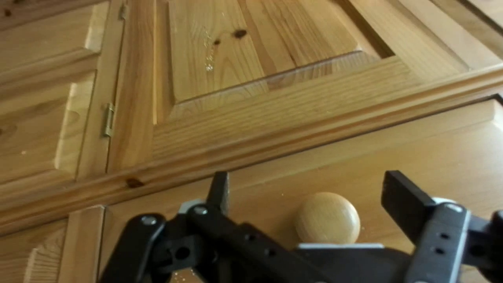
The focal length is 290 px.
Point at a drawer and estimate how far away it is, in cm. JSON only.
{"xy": [275, 200], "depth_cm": 24.8}
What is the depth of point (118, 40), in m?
0.440
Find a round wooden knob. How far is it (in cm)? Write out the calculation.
Position in the image: (329, 219)
Opposite edges: (296, 216), (359, 218)
Apparent span = sqrt((359 - 296)^2 + (218 - 216)^2) = 63 px
Real span: about 4.6 cm
Depth = focal length * real span / apparent span = 290 * 4.6 / 63 = 21.2 cm
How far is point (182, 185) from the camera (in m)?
0.274
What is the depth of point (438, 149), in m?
0.246
